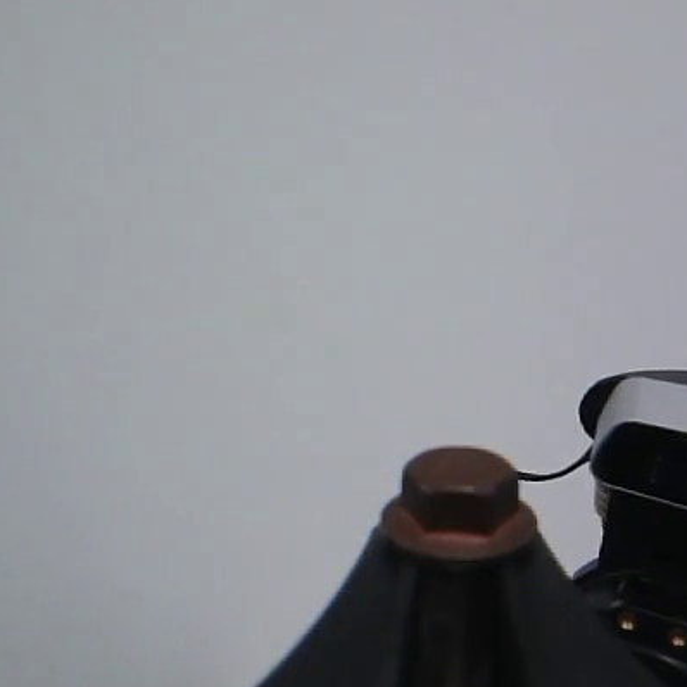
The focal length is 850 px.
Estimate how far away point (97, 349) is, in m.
0.767
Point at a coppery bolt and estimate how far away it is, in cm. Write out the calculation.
Pixel: (456, 489)
Endpoints: (403, 486), (517, 493)
Size in pixels = √((517 − 403)² + (493 − 486)²) = 114 px
True size ≈ 1.5 cm
Distance from the camera = focal length × true size ÷ size in pixels = 850 × 1.5 ÷ 114 = 11.2 cm
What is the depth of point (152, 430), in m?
0.780
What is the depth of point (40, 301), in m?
0.762
